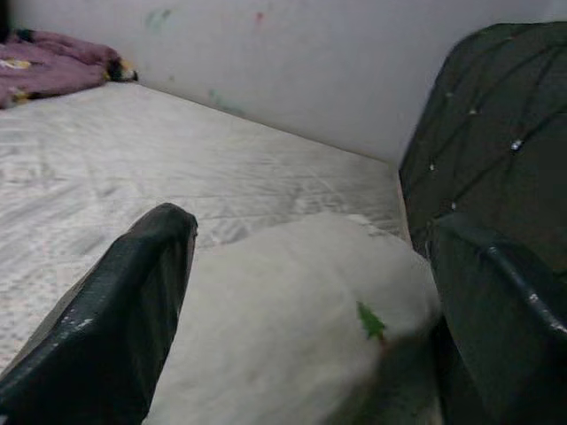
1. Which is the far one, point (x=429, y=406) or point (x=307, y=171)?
Probably point (x=307, y=171).
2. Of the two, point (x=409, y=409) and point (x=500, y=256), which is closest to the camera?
Point (x=500, y=256) is closest.
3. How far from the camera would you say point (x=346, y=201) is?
Estimated at 1056 millimeters.
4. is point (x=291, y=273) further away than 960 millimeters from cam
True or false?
False.
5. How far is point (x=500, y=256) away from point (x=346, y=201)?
approx 995 millimeters
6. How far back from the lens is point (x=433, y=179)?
Somewhere near 929 millimeters.
